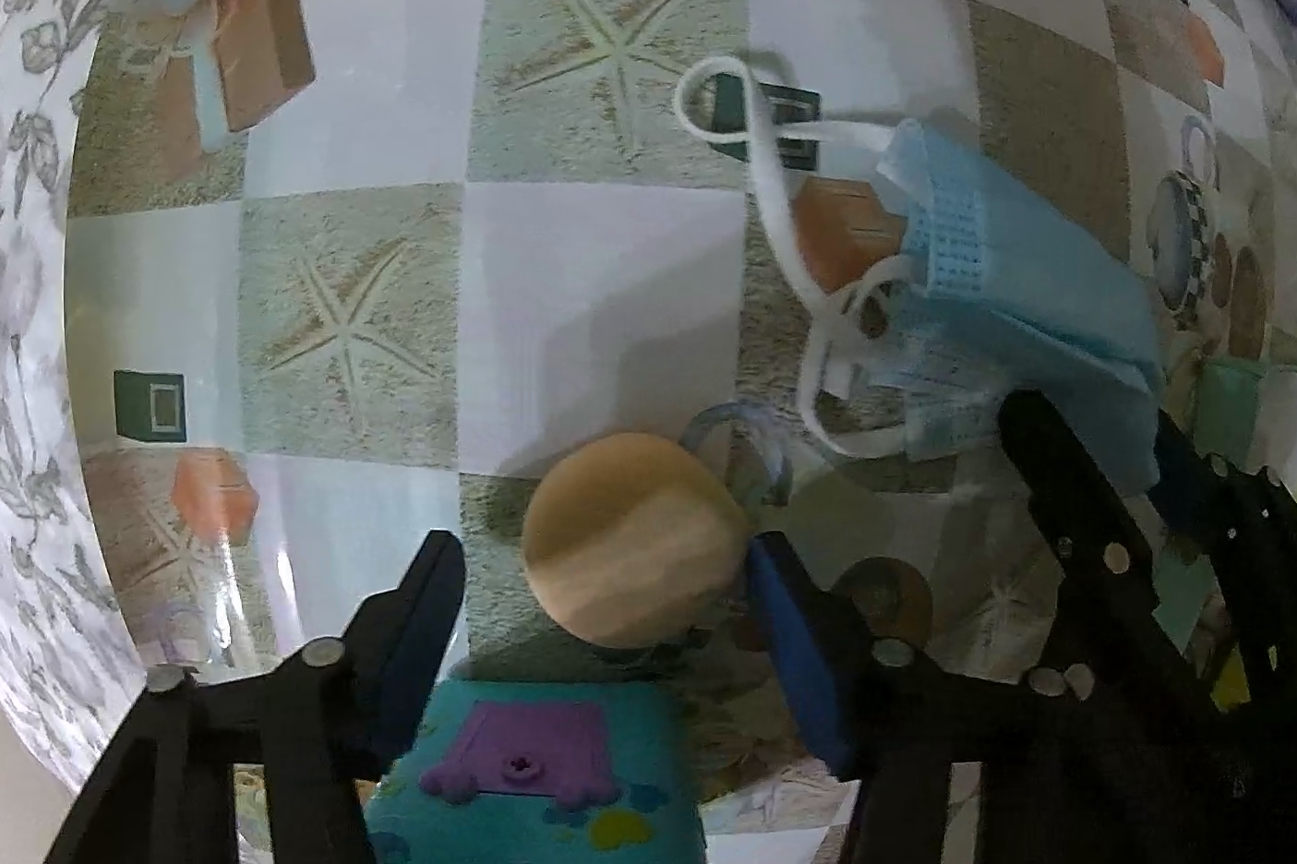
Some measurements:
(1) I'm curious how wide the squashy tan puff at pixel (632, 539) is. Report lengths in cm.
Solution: roughly 4.0cm
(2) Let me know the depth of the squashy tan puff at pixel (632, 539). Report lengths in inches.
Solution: roughly 3.8in
